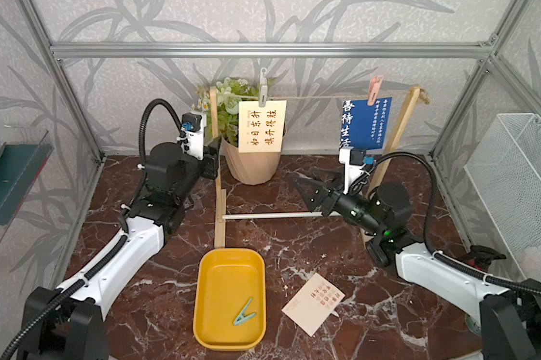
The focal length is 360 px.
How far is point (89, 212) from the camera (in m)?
1.082
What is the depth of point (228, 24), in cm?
93.1
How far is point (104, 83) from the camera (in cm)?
106.2
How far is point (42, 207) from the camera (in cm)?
96.5
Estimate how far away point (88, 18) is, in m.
0.914
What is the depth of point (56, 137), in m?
1.036
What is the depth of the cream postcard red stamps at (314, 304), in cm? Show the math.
Endpoints: (299, 291), (328, 316)
Physical size ~ 9.3 cm
Size in the image = sqrt((328 - 299)**2 + (316 - 291)**2) = 38 px
Distance from the camera = focal length * physical size / size in the image = 360 * 9.3 / 38 = 88.1 cm
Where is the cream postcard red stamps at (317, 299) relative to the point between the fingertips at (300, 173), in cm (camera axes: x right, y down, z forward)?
6.0, 31.4, 12.7
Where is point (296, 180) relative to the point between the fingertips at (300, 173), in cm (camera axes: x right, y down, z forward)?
-1.4, 1.6, -4.0
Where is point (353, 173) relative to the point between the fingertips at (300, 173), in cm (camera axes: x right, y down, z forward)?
9.4, 0.2, -7.2
